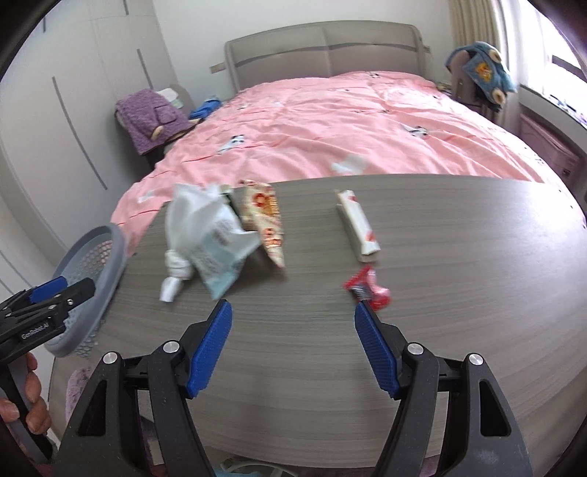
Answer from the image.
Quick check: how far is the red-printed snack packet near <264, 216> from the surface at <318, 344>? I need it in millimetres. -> 132 mm
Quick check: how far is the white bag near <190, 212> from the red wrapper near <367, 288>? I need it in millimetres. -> 163 mm
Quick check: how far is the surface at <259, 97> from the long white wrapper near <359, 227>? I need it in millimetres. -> 1450 mm
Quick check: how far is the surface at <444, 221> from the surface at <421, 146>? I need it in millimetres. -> 327 mm
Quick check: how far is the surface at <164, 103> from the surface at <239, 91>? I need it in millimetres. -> 852 mm
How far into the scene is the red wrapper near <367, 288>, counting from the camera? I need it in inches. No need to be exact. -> 6 in
